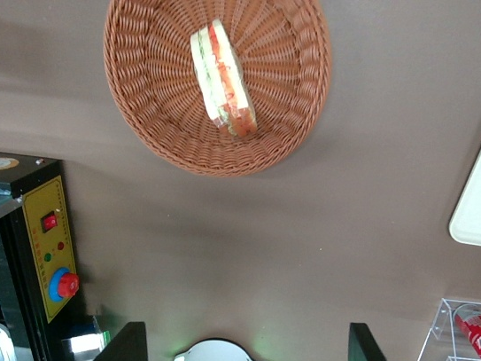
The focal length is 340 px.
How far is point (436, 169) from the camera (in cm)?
55.1
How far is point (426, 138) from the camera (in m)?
0.529
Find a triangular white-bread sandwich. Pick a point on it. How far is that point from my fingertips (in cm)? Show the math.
Where the fingertips would meet: at (250, 327), depth ≈ 16.3 cm
Triangular white-bread sandwich: at (227, 101), depth ≈ 39.8 cm
Ahead = object depth − fingertip depth = 39.8 − 16.3 = 23.5 cm
Right of the fingertips ≈ -4.5 cm
Down from the fingertips ≈ -18.7 cm
Distance = √(ahead² + right² + down²) = √(23.5² + (-4.5)² + (-18.7)²) = 30.4 cm
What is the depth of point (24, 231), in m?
0.483
